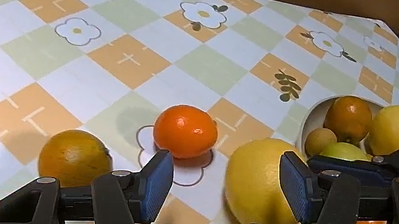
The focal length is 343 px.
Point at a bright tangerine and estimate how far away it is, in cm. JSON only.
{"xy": [185, 133], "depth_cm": 22.2}
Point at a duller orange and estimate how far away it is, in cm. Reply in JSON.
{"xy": [75, 157], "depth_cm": 16.5}
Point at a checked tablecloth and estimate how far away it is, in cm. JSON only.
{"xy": [49, 42], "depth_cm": 27.3}
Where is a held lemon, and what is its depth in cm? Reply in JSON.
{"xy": [256, 189], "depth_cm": 19.2}
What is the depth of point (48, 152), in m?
0.164
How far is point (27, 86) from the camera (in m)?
0.230
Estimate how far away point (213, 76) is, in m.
0.323
